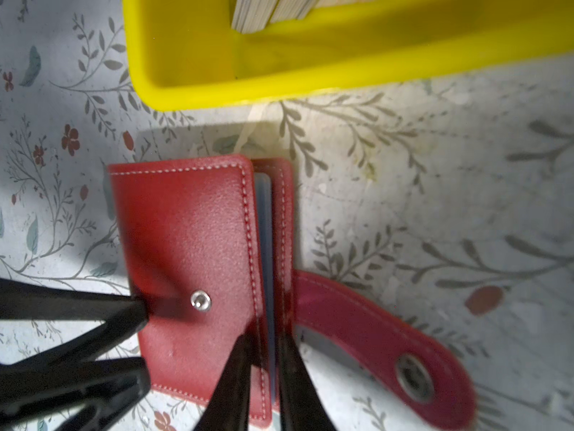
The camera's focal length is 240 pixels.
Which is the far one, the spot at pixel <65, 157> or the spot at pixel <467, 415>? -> For the spot at pixel <65, 157> versus the spot at pixel <467, 415>, the deeper object is the spot at pixel <65, 157>.
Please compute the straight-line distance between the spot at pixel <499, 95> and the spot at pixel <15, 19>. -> The estimated distance from the spot at pixel <15, 19> to the spot at pixel <499, 95> is 241mm.
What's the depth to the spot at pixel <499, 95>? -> In this image, the depth of the spot at pixel <499, 95> is roughly 71mm.
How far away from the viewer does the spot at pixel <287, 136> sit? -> Judging by eye, the spot at pixel <287, 136> is 91mm from the camera.
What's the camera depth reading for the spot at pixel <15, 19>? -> In camera coordinates, the spot at pixel <15, 19> has a depth of 129mm.
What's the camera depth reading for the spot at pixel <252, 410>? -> The distance between the camera and the spot at pixel <252, 410> comes out to 98mm.
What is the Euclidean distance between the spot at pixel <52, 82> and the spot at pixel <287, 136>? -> Taking depth into account, the spot at pixel <52, 82> and the spot at pixel <287, 136> are 147mm apart.
